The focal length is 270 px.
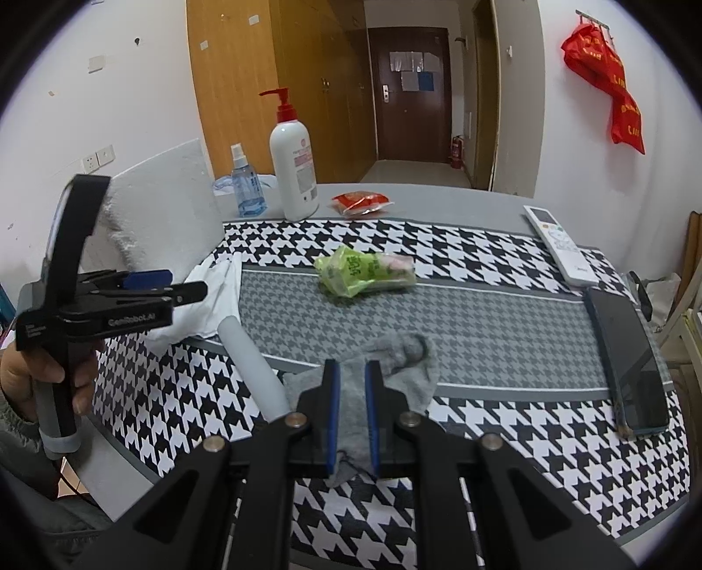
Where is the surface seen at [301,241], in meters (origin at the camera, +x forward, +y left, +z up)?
(0.331, 0.064, 0.072)

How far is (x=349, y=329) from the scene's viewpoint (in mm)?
215

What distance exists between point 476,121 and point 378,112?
1.499 metres

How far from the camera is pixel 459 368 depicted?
6.97 inches

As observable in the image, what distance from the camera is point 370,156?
3093 millimetres

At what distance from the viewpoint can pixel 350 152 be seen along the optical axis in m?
2.298

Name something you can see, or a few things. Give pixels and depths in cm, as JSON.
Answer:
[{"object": "green packet", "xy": [364, 276], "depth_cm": 22.7}, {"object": "grey sock", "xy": [395, 368], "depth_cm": 16.5}, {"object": "white foam tube", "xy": [250, 364], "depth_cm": 18.3}]

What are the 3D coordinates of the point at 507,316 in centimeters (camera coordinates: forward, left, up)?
(20.7, -13.7, -1.6)

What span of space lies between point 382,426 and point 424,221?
318mm

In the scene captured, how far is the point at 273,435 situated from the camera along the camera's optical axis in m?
0.071

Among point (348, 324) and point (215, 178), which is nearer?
point (348, 324)

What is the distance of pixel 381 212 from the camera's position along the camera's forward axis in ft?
1.228

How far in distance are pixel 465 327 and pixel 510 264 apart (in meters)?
0.118

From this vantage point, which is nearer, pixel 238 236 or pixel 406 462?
pixel 406 462

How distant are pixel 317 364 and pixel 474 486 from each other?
0.147 meters

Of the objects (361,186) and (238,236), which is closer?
(238,236)

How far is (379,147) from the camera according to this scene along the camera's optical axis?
335.9cm

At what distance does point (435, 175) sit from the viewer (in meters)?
2.821
